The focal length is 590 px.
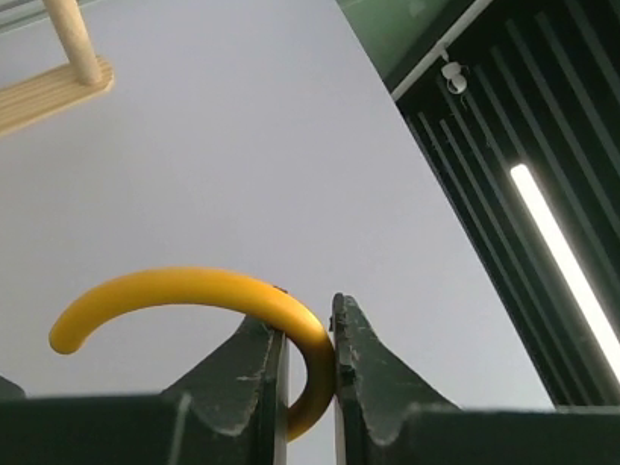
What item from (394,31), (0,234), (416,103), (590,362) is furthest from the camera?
(416,103)

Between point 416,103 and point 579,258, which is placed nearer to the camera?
point 579,258

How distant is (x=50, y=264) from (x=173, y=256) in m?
0.150

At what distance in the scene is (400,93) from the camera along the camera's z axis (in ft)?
9.455

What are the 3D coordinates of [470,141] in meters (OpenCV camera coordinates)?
(0.763, -0.431, 2.784)

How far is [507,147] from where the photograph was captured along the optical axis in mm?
2597

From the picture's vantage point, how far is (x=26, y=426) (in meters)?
0.034

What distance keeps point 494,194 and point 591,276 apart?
23.32 inches

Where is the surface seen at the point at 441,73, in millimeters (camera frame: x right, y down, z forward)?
(590, -711, 2622)

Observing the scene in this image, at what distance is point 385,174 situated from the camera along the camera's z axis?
852 mm

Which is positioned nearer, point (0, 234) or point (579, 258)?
point (0, 234)

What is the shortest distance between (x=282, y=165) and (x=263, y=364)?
28.88 inches

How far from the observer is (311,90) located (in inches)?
33.68

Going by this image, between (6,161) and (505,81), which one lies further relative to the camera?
(505,81)

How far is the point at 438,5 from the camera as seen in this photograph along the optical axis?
2337 mm

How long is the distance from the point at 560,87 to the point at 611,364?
1242 mm

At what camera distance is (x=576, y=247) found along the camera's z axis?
8.199 ft

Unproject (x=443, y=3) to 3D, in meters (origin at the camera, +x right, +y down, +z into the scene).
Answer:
(0.535, -0.916, 2.344)

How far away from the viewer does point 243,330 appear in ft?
0.396

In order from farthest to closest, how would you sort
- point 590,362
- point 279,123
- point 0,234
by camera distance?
point 590,362, point 279,123, point 0,234

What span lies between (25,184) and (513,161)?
7.403 feet

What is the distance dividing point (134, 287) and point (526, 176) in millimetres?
2614

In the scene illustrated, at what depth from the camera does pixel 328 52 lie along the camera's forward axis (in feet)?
2.860
